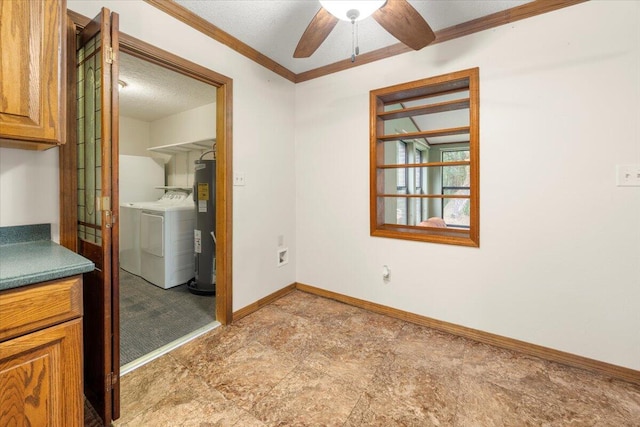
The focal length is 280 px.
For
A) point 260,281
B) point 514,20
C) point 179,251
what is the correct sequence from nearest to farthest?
point 514,20 → point 260,281 → point 179,251

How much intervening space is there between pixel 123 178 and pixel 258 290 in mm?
2921

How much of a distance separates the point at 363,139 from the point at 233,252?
156 centimetres

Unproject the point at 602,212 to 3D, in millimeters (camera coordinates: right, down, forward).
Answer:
(1753, -6, 1721)

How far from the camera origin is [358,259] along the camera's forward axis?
106 inches

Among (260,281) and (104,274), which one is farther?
(260,281)

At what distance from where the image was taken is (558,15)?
1.80m

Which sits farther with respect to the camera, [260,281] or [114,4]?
[260,281]

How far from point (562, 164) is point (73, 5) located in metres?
3.01

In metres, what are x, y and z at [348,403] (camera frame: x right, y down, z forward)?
(0.15, 1.01, 1.47)

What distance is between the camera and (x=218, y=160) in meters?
2.29

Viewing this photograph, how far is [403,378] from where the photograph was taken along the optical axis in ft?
5.47

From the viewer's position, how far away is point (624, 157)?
5.44ft

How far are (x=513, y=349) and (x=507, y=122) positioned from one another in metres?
1.62

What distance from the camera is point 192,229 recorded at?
11.1 ft

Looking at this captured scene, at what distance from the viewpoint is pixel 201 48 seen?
2080mm

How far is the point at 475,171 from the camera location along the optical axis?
2090mm

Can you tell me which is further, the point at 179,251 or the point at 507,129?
the point at 179,251

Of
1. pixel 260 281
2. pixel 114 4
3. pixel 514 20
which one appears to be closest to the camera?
pixel 114 4

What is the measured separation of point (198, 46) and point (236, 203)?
47.8 inches

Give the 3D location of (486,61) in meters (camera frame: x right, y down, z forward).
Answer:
(1.22, -1.12, 2.04)

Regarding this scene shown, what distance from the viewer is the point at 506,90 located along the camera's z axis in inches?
77.8

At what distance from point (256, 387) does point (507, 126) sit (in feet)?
7.80
